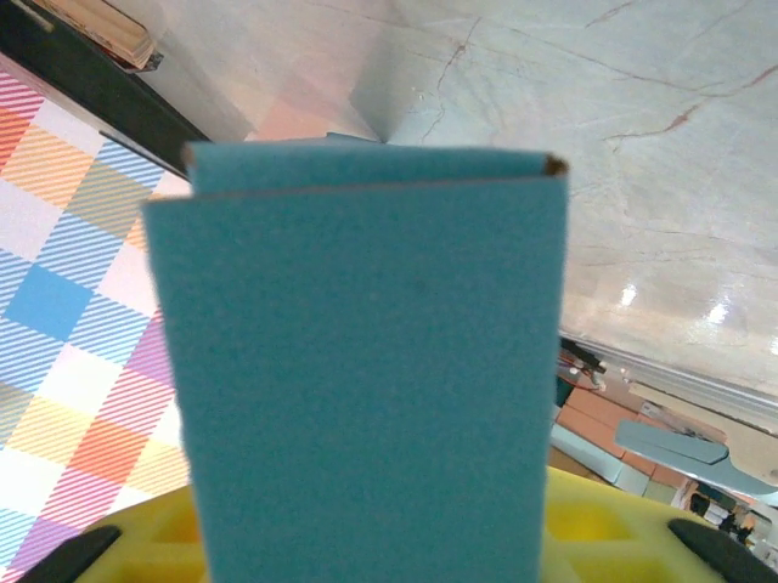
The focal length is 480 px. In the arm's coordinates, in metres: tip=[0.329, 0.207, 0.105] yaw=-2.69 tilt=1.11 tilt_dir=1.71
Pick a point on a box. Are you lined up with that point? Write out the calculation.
Box: at (365, 364)
Going straight down, the gripper lands at: (622, 73)
Error right in the picture ≈ -0.014 m
Error up in the picture ≈ 0.047 m (measured in the arm's xy plane; from this camera angle, the point appears below the landing spot)
Picture right, in the arm's axes = (cos(yaw), sin(yaw)) = (cos(-2.69), sin(-2.69)) = (-0.900, -0.436)
Picture up, in the arm's axes = (-sin(yaw), cos(yaw)) = (0.436, -0.900)
Move = error right × picture right + error up × picture up = -0.014 × (-0.900, -0.436) + 0.047 × (0.436, -0.900) = (0.033, -0.036) m
Goal = tip + move = (0.329, 0.207) + (0.033, -0.036) = (0.362, 0.171) m
Length of the move = √(0.033² + (-0.036)²) = 0.049 m
Lined up (within 0.02 m)? 0.049 ≥ 0.02, so no
